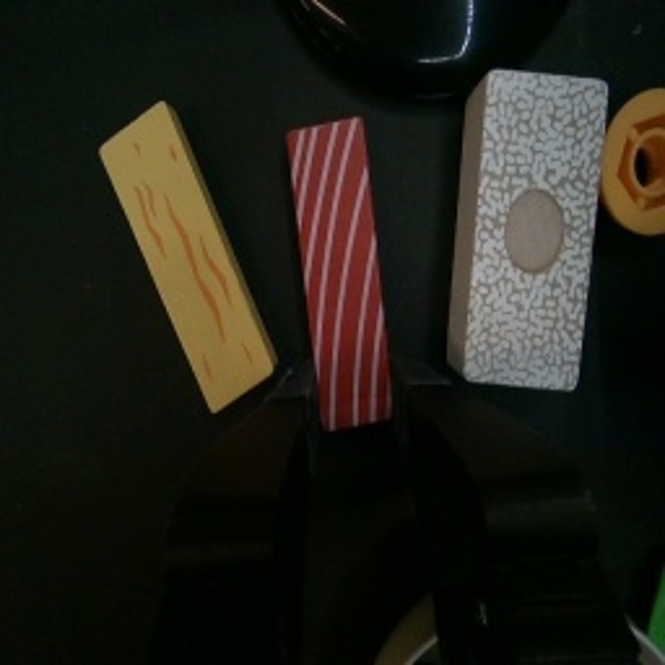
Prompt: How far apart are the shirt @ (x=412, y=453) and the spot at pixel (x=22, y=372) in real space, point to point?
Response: I can't find the shirt in this picture.

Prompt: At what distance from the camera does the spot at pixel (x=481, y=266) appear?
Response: The distance from the camera to the spot at pixel (x=481, y=266) is 12 cm.

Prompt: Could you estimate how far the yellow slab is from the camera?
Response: Seen from the camera, the yellow slab lies at a depth of 12 cm.

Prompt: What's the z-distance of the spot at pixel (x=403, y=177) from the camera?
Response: The estimated depth of the spot at pixel (x=403, y=177) from the camera is 13 cm.

